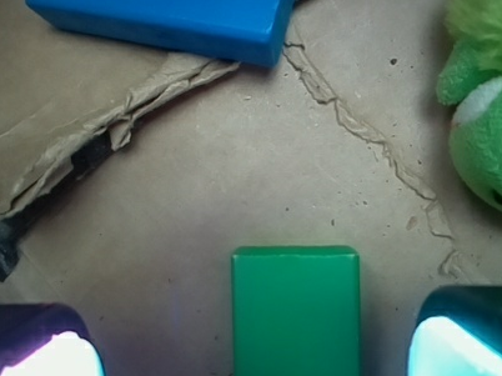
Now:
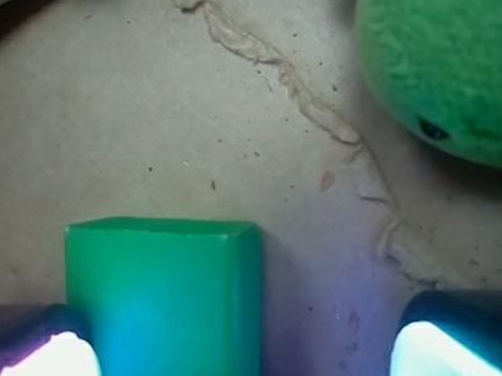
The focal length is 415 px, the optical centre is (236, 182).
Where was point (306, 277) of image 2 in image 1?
[397, 288]
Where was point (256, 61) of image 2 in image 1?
[368, 141]
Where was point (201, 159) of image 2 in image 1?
[327, 204]
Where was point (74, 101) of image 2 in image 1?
[233, 158]
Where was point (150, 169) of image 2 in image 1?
[289, 209]
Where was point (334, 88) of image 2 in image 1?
[419, 162]
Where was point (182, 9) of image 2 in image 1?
[319, 101]
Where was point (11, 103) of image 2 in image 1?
[181, 155]
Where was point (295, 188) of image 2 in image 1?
[391, 227]
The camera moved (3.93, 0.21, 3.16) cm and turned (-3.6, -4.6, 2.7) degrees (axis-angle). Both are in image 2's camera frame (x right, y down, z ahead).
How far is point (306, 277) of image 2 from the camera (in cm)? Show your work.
Same point in image 1: (397, 288)
Lens distortion: small
Without the rotation = (397, 288) rotated by (3.6, 4.6, -2.7) degrees = (439, 255)
Shift in x = 439 - 306 = 133 px
Pixels from centre = 439 - 236 = 203 px
Depth = (focal length * move right - pixels from centre * move ahead) / shift = (415 * 3.93 - 203 * 3.16) / 133 = (1630.95 - 641.48) / 133 = 989.47 / 133 = 7.4 cm
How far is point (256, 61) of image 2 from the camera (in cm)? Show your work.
Same point in image 1: (368, 141)
Lens distortion: small
Without the rotation = (368, 141) rotated by (3.6, 4.6, -2.7) degrees = (404, 106)
Shift in x = 404 - 256 = 148 px
Pixels from centre = 404 - 236 = 168 px
Depth = (focal length * move right - pixels from centre * move ahead) / shift = (415 * 3.93 - 168 * 3.16) / 148 = (1630.95 - 530.88) / 148 = 1100.07 / 148 = 7.4 cm
